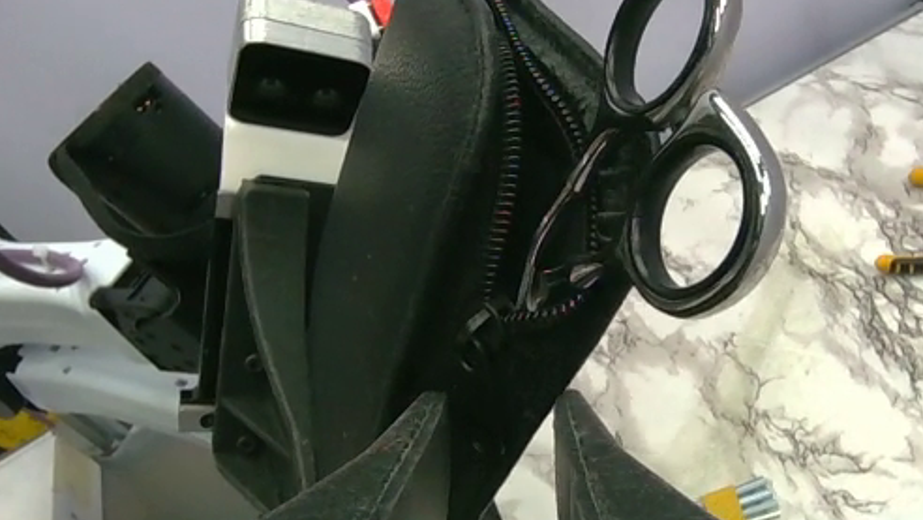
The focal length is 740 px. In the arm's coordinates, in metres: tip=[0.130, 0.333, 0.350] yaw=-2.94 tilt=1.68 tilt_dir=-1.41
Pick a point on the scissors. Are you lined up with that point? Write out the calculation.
Scissors: pixel (685, 143)
Where the gripper would land, going straight down: (500, 405)
Gap right in the image ~ 0.047 m
Gap up in the image ~ -0.001 m
Image right, in the arm's axes = (cos(yaw), sin(yaw)) = (cos(-2.94), sin(-2.94)) = (-0.980, -0.200)
Image up, in the arm's axes = (-sin(yaw), cos(yaw)) = (0.200, -0.980)
Move = gap right * image right + gap up * image up = 0.047 * (-0.980, -0.200) + (-0.001) * (0.200, -0.980) = (-0.046, -0.008) m
New position = tip + move = (0.130, 0.333) + (-0.046, -0.008) = (0.084, 0.325) m
Length of the move = sqrt((-0.046)**2 + (-0.008)**2) = 0.047 m
Lined up (within 0.02 m)? 0.047 >= 0.02, so no
